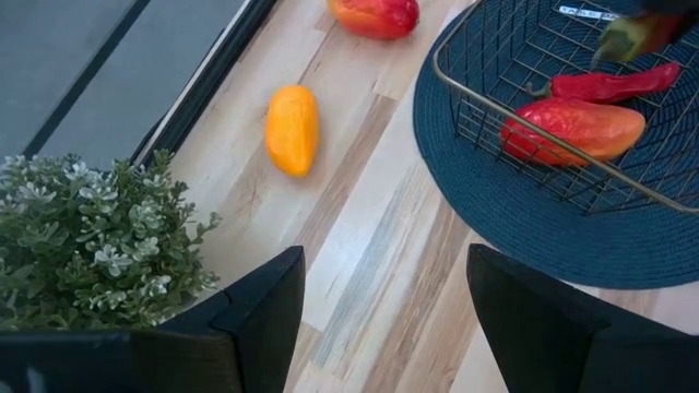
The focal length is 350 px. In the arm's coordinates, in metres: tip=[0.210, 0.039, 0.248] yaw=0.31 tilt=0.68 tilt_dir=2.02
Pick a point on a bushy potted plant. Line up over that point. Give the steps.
Bushy potted plant: at (101, 266)
Where the gripper would land: (393, 301)
Gap right in the picture ≈ -0.185 m
Gap up in the picture ≈ 0.014 m
Picture right, in the arm's axes = (cos(yaw), sin(yaw)) = (cos(0.31), sin(0.31)) = (0.952, 0.305)
Picture up, in the arm's axes = (-sin(yaw), cos(yaw)) = (-0.305, 0.952)
Move = gap right · picture right + gap up · picture up = -0.185 · (0.952, 0.305) + 0.014 · (-0.305, 0.952) = (-0.180, -0.043) m
Target = tip + move = (0.210, 0.039) + (-0.180, -0.043) = (0.030, -0.004) m
Distance to move = √((-0.180)² + (-0.043)²) = 0.185 m
Lined up to begin with (within 0.02 m)? 0.185 ≥ 0.02, so no
